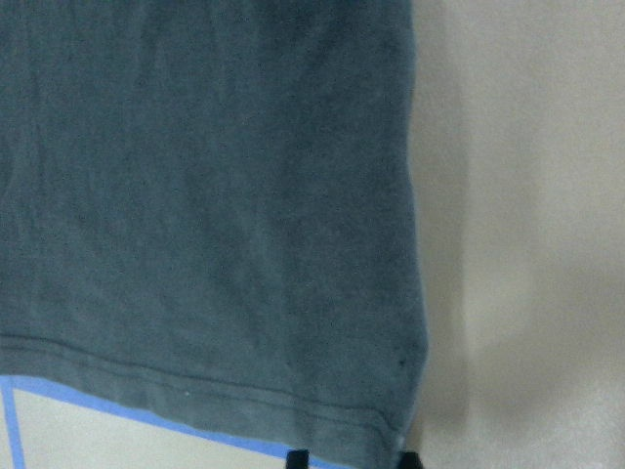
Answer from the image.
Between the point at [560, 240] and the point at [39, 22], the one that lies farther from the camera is the point at [39, 22].
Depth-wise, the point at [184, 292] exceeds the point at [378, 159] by 1.6 inches.
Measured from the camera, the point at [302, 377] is 6.4 inches away.
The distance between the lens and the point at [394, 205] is 5.6 inches.
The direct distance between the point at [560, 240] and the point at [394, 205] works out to 1.9 inches.
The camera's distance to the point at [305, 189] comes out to 6.0 inches.
